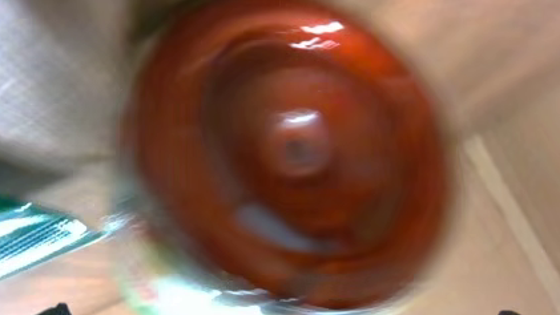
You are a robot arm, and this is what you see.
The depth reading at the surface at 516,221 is 0.618 m.
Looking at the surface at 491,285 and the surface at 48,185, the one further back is the surface at 491,285.
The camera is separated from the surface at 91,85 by 0.099 m.
